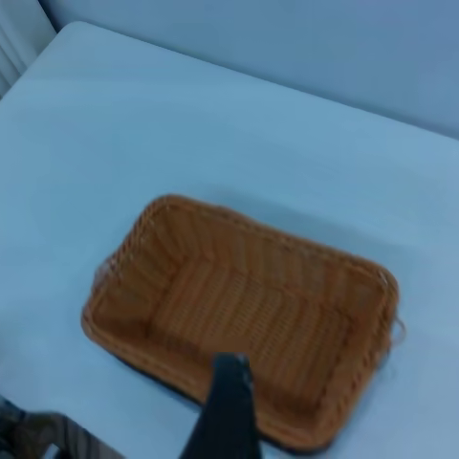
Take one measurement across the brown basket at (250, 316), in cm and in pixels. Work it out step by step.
Real size ~ 32.1 cm
Edge pixels: (121, 245), (371, 376)
Size in pixels = sqrt((371 - 121)**2 + (376 - 245)**2) = 282 px
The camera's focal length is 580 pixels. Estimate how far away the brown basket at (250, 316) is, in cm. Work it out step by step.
Distance from the camera = focal length * real size / size in pixels = 580 * 32.1 / 282 = 66.0 cm
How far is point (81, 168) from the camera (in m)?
0.894
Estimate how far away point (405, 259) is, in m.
0.708
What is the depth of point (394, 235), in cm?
72.4
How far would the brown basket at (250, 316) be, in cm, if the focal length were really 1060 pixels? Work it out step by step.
Distance from the camera = focal length * real size / size in pixels = 1060 * 32.1 / 282 = 120.7 cm
